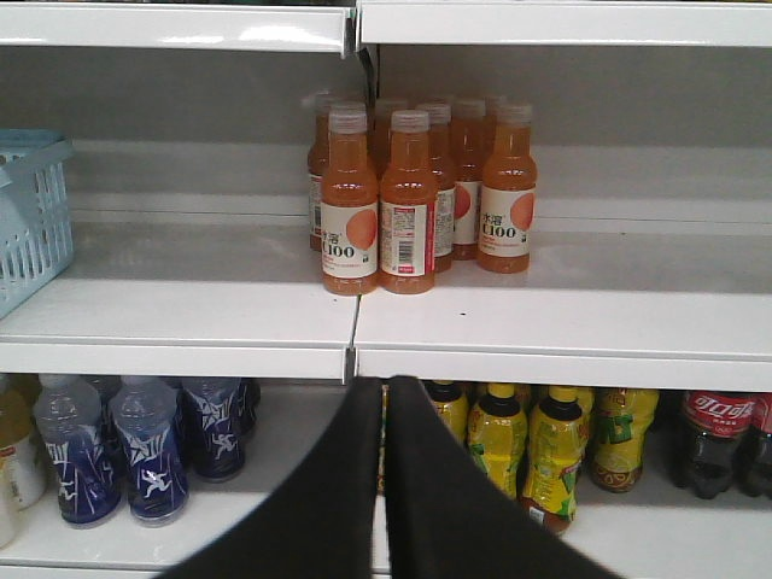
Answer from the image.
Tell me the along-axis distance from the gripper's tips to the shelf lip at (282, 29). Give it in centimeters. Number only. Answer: 38.4
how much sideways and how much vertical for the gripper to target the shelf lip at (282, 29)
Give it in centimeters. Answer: left 7.1 / up 7.8
